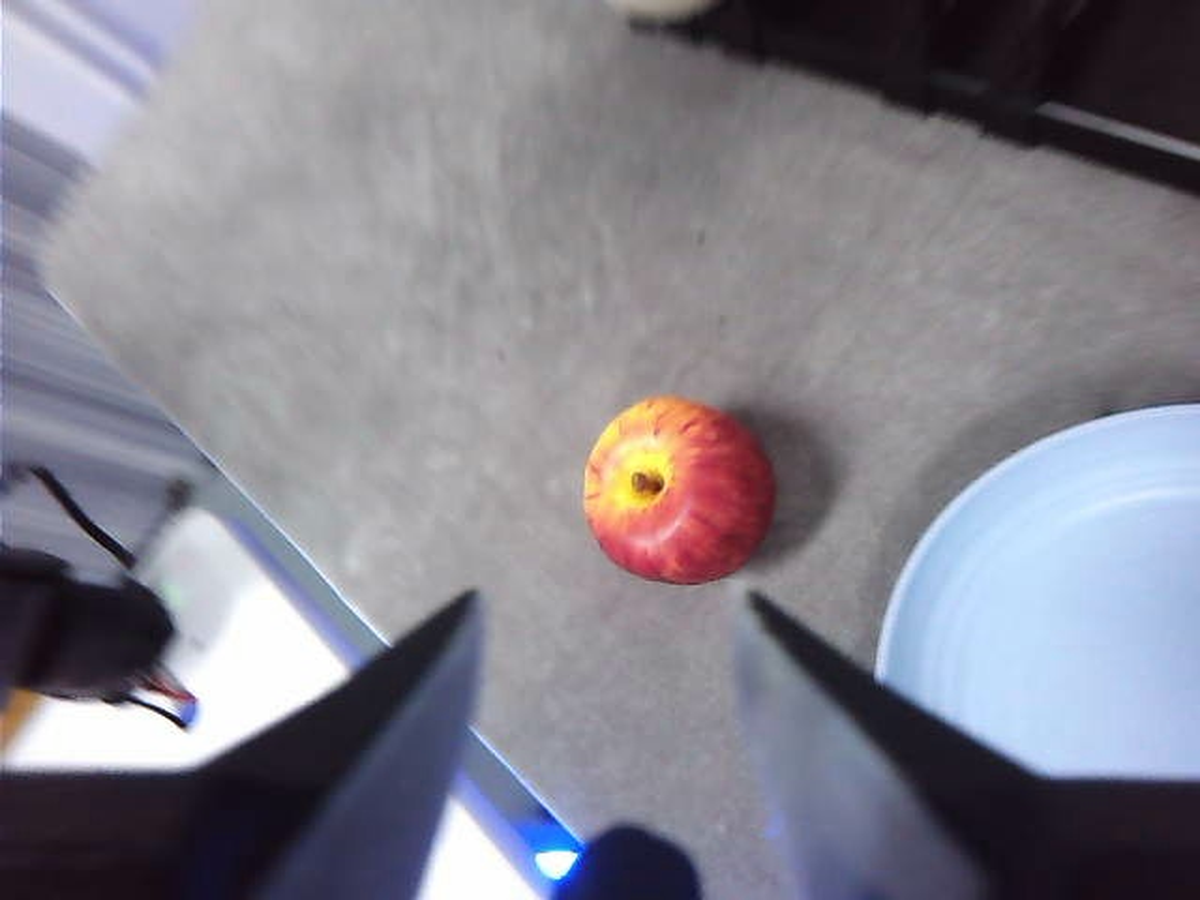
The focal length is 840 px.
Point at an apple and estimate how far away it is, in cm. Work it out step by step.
Pixel: (679, 488)
Edge pixels: (589, 454), (768, 531)
Size in pixels = √((768 - 589)² + (531 - 454)²) = 195 px
Physical size ≈ 7.6 cm
Depth = focal length · physical size / size in pixels = 840 · 7.6 / 195 = 32.7 cm
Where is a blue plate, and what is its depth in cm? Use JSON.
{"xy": [1069, 600], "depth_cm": 29.9}
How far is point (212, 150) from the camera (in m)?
0.634
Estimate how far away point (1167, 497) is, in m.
0.290
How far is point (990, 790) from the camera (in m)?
0.067
